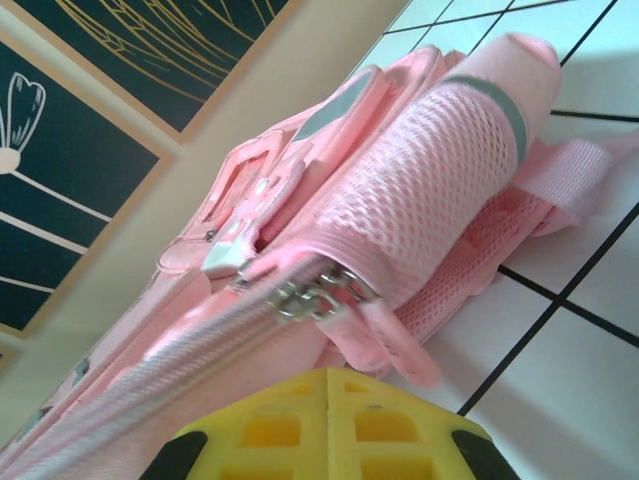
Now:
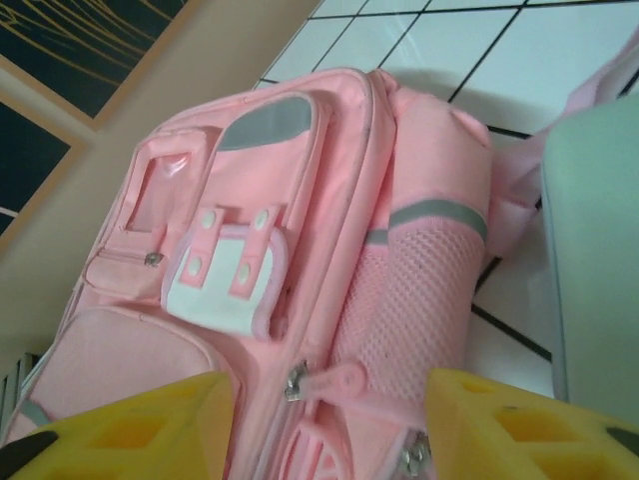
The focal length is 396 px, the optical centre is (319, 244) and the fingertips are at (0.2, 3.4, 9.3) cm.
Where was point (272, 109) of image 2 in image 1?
[343, 93]
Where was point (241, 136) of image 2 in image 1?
[313, 124]
